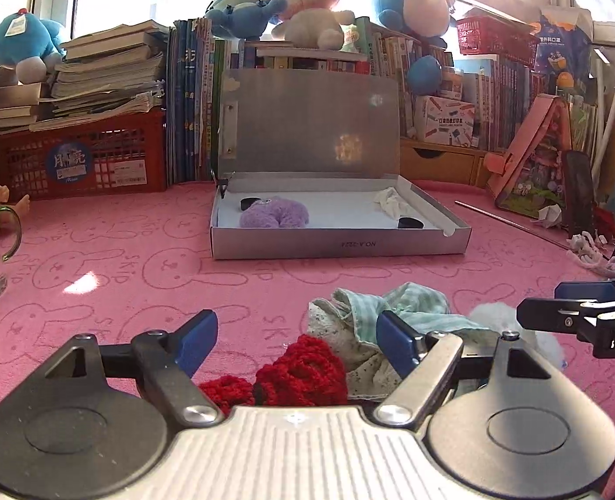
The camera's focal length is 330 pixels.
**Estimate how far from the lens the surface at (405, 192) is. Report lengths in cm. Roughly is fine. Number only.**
52

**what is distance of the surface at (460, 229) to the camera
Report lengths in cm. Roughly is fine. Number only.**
36

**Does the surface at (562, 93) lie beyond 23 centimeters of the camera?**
Yes

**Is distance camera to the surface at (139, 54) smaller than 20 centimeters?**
No

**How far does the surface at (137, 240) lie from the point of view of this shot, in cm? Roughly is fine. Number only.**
35

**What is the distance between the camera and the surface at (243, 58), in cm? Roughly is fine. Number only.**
49

